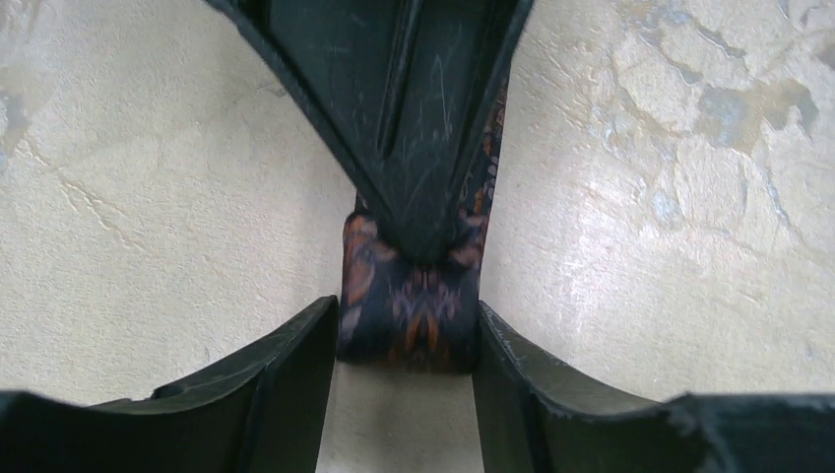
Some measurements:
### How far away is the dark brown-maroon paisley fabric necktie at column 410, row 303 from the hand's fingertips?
2.6 centimeters

